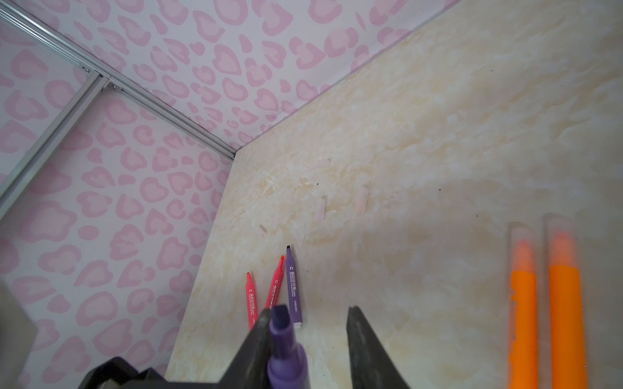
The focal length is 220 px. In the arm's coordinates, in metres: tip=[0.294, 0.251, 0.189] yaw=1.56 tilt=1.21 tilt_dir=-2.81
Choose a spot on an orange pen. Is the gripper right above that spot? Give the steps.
Orange pen: pixel (522, 334)
Spot straight below the gripper: (438, 338)
Error right in the image ≈ 0.063 m
Error up in the image ≈ -0.001 m
Image right, in the arm's axes = (cos(yaw), sin(yaw)) = (cos(1.56), sin(1.56)) = (0.011, 1.000)
Image up, in the arm's axes = (-sin(yaw), cos(yaw)) = (-1.000, 0.011)
Move = error right × image right + error up × image up = 0.063 × (0.011, 1.000) + (-0.001) × (-1.000, 0.011) = (0.002, 0.063) m
Target = tip + move = (0.294, 0.251) + (0.002, 0.063) = (0.296, 0.314) m
Distance to move = √(0.002² + 0.063²) = 0.063 m
Lined up (within 0.02 m)? 0.063 ≥ 0.02, so no
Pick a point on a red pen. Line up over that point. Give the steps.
Red pen: pixel (273, 292)
Spot straight below the gripper: (438, 338)
Error right in the image ≈ -0.230 m
Error up in the image ≈ 0.073 m
Image right, in the arm's axes = (cos(yaw), sin(yaw)) = (cos(1.56), sin(1.56)) = (0.011, 1.000)
Image up, in the arm's axes = (-sin(yaw), cos(yaw)) = (-1.000, 0.011)
Move = error right × image right + error up × image up = -0.230 × (0.011, 1.000) + 0.073 × (-1.000, 0.011) = (-0.076, -0.229) m
Target = tip + move = (0.294, 0.251) + (-0.076, -0.229) = (0.218, 0.022) m
Distance to move = √((-0.076)² + (-0.229)²) = 0.241 m
Lined up to begin with (within 0.02 m)? 0.241 ≥ 0.02, so no
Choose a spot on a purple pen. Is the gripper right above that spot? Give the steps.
Purple pen: pixel (290, 266)
Spot straight below the gripper: (438, 338)
Error right in the image ≈ -0.190 m
Error up in the image ≈ 0.104 m
Image right, in the arm's axes = (cos(yaw), sin(yaw)) = (cos(1.56), sin(1.56)) = (0.011, 1.000)
Image up, in the arm's axes = (-sin(yaw), cos(yaw)) = (-1.000, 0.011)
Move = error right × image right + error up × image up = -0.190 × (0.011, 1.000) + 0.104 × (-1.000, 0.011) = (-0.106, -0.189) m
Target = tip + move = (0.294, 0.251) + (-0.106, -0.189) = (0.188, 0.062) m
Distance to move = √((-0.106)² + (-0.189)²) = 0.217 m
Lined up (within 0.02 m)? 0.217 ≥ 0.02, so no
